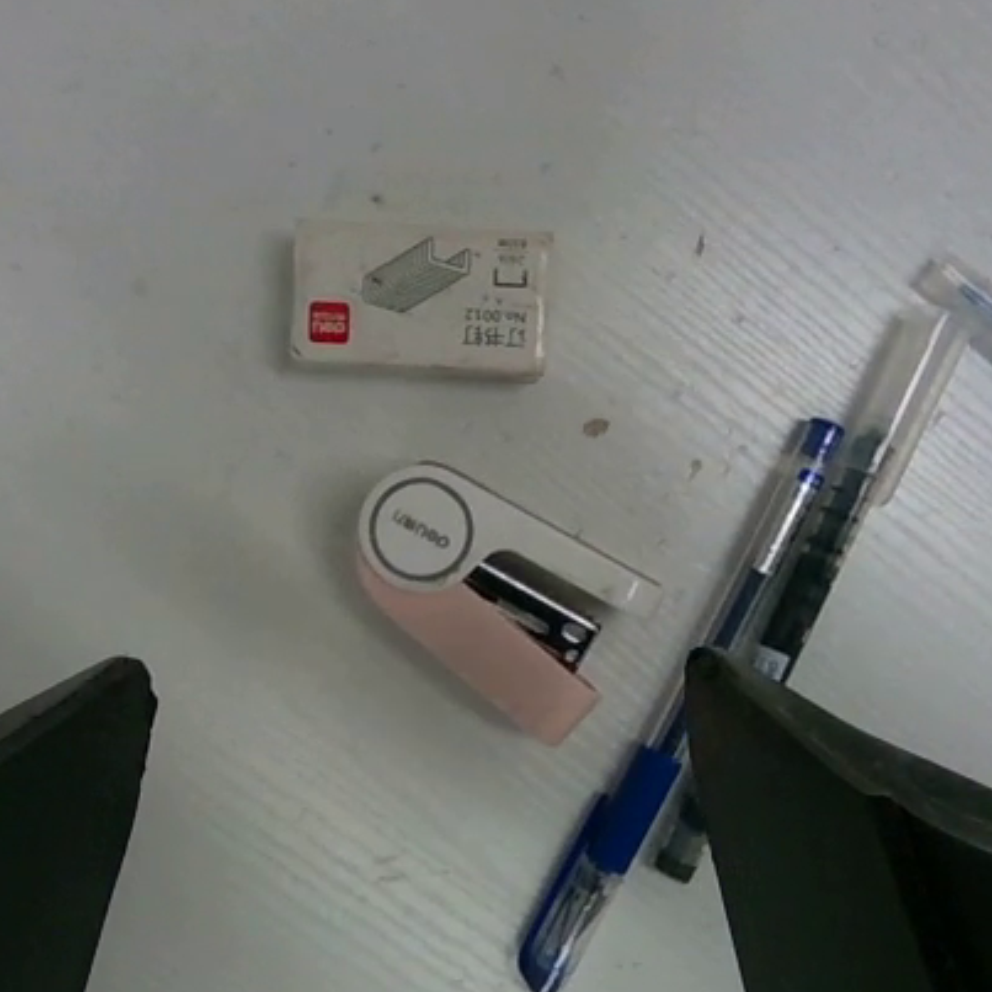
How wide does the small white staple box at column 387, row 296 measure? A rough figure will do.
Around 30 mm.

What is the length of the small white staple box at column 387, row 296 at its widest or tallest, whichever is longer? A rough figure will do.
Around 52 mm.

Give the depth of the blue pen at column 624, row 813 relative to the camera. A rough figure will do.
Around 222 mm.

